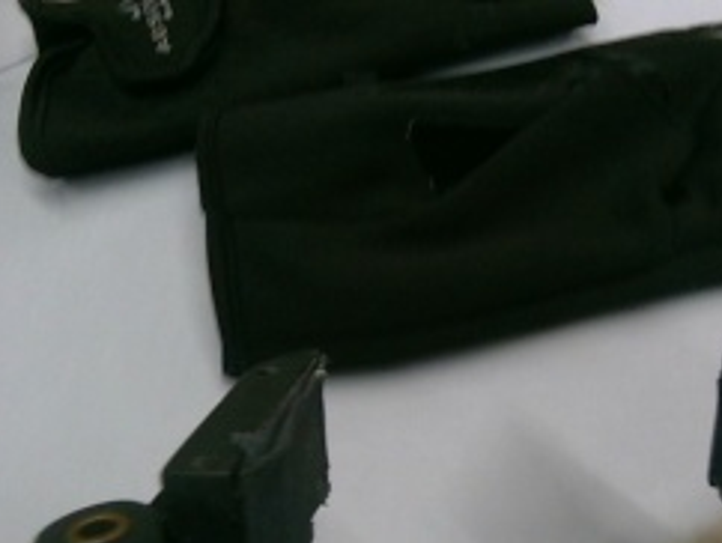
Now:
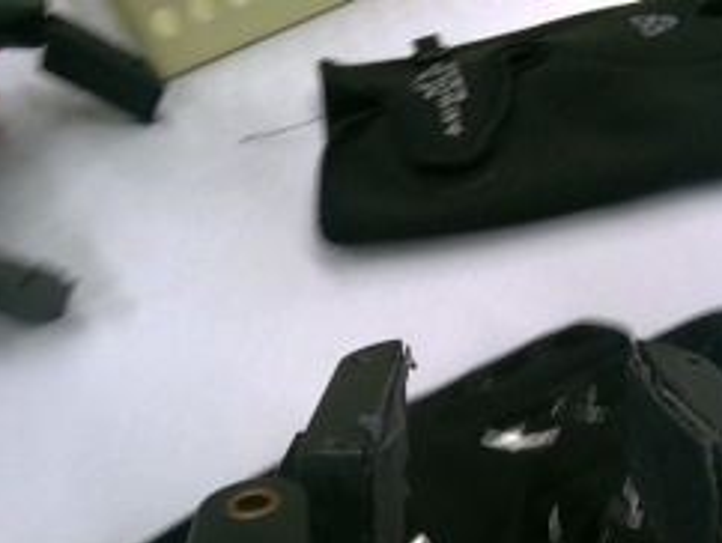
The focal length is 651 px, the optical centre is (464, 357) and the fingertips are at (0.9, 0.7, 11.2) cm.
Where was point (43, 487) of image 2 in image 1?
out of view
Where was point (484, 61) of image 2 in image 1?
out of view
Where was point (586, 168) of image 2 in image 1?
[301, 70]
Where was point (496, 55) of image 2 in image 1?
out of view
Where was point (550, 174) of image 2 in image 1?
[266, 79]
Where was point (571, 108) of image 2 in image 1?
[283, 15]
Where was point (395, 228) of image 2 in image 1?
[114, 151]
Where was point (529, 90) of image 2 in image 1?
[238, 3]
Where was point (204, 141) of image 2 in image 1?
out of view
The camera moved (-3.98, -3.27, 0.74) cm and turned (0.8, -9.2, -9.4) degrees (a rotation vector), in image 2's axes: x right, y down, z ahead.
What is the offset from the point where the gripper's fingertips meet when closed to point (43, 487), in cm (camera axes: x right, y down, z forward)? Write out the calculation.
Match in image 1: out of view, so can't triangulate
Estimated depth ≈ 17.3 cm
Right of the camera = (x - centre x) * depth / focal length = (43 - 464) * 17.3 / 651 = -11.2 cm
Down from the camera = (y - centre y) * depth / focal length = (487 - 357) * 17.3 / 651 = 3.5 cm
From the fingertips = (right, down, depth) - fingertips = (-11.2, 3.5, 17.3) - (0.9, 0.7, 11.2) = (-12.1, 2.8, 6.1) cm
Between the fingers? no
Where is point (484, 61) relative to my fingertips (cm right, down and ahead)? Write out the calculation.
Match in image 1: out of view, so can't triangulate
Estimated depth ≈ 21.4 cm
Right of the camera = (x - centre x) * depth / focal length = (484 - 464) * 21.4 / 651 = 0.7 cm
Down from the camera = (y - centre y) * depth / focal length = (61 - 357) * 21.4 / 651 = -9.7 cm
From the fingertips = (right, down, depth) - fingertips = (0.7, -9.7, 21.4) - (0.9, 0.7, 11.2) = (-0.2, -10.4, 10.2) cm
Between the fingers? no
